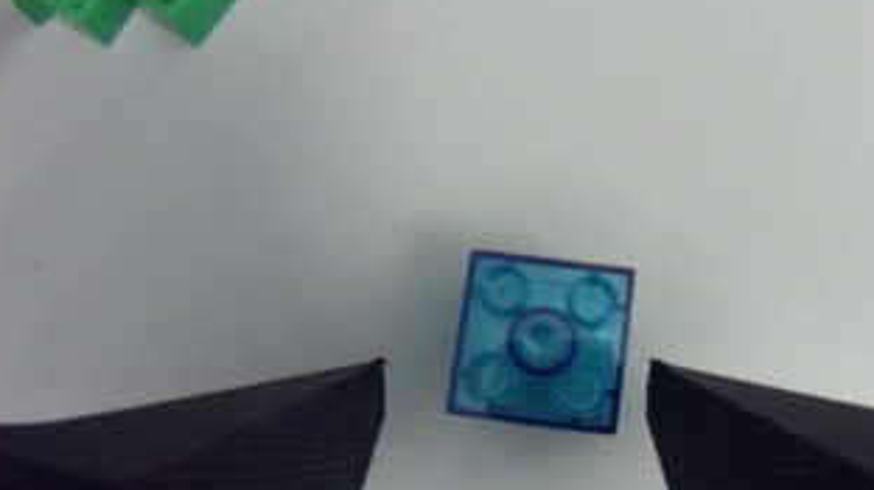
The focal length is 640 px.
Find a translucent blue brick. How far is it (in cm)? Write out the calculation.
Location: (544, 309)
Edges: (530, 424), (552, 260)
Size in the image = √((552 - 530)² + (424 - 260)²) = 165 px
Physical size ≈ 3.1 cm
Distance from the camera = focal length × physical size / size in the image = 640 × 3.1 / 165 = 12.0 cm
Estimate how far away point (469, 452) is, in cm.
14.6
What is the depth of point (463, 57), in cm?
17.8
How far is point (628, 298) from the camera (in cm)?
11.6
